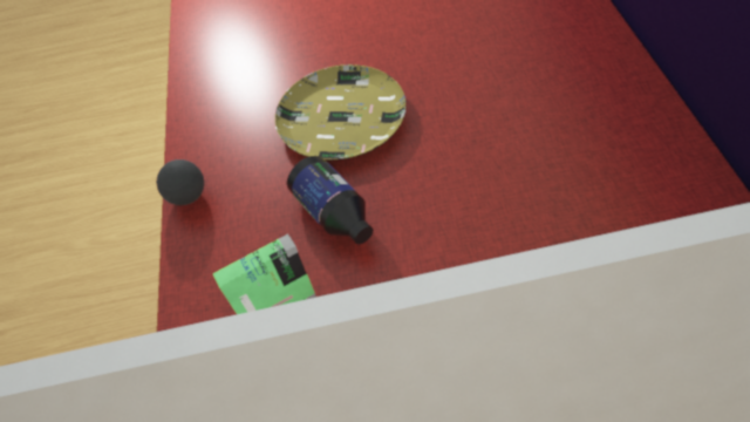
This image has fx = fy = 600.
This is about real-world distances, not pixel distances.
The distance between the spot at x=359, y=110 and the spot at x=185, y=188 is 29.5 cm.
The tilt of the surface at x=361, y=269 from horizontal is 0 deg.
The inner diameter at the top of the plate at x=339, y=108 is 20.5 cm.
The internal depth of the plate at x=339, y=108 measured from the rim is 1.7 cm.
